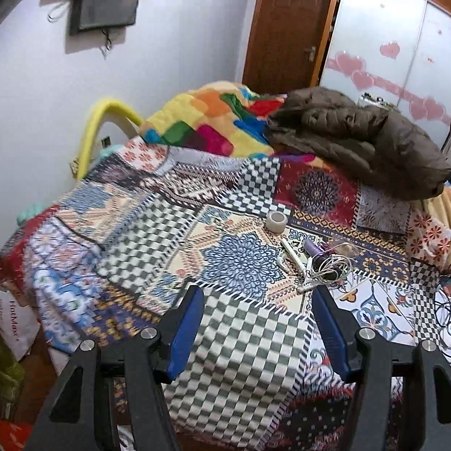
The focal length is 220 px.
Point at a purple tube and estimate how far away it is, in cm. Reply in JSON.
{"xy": [314, 248], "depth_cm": 37.1}
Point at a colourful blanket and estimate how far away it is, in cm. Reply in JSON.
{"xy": [207, 120], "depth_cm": 62.5}
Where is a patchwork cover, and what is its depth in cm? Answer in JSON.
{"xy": [142, 239], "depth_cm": 35.8}
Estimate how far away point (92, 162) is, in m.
0.938
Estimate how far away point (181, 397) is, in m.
0.236
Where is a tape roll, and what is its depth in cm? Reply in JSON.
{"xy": [276, 221], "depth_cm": 41.8}
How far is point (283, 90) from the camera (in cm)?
230.2
